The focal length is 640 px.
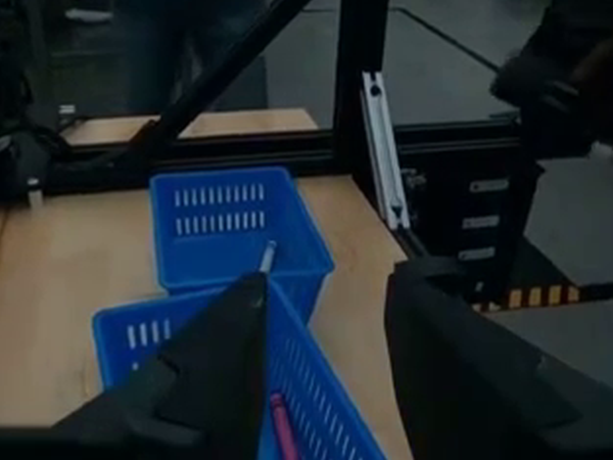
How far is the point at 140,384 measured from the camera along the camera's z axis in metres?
0.066

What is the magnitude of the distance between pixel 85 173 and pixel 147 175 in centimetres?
5.9

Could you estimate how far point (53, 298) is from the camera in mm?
462

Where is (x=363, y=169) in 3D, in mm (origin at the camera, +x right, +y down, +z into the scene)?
(56, -61, 636)

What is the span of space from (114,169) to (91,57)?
8.677 feet

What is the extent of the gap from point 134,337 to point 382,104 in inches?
13.38

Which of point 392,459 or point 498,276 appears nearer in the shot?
point 392,459

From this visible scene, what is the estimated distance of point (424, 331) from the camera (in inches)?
3.50

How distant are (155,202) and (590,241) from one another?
85.71 inches

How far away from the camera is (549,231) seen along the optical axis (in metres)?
2.374

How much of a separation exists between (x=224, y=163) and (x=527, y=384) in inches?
22.54

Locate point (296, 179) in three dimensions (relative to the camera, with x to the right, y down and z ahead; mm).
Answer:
(-11, -52, 648)

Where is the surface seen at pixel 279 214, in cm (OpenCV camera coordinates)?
(-2.3, -1.3, 52.4)

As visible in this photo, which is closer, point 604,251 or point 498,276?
point 498,276

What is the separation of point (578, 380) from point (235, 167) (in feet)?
1.840

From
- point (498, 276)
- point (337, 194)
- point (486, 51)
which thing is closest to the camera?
point (337, 194)

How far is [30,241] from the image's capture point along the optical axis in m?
0.522

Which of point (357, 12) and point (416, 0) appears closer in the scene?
point (357, 12)

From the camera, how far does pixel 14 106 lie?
56.5cm

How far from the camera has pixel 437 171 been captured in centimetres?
67.8

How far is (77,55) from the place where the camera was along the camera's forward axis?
2.994 metres

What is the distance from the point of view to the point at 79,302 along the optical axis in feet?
1.507

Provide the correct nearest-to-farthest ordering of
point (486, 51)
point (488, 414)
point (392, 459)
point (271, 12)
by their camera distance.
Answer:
point (488, 414) < point (392, 459) < point (271, 12) < point (486, 51)
